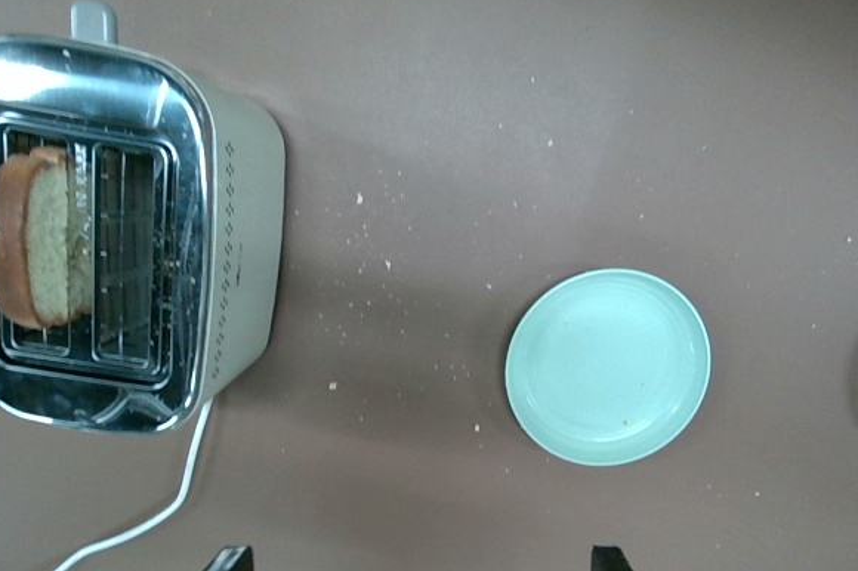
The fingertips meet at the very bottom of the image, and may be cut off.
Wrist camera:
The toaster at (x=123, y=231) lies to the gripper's left.
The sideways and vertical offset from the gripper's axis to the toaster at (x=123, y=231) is 0.21 m left and 0.12 m up.
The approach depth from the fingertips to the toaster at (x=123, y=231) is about 0.22 m.
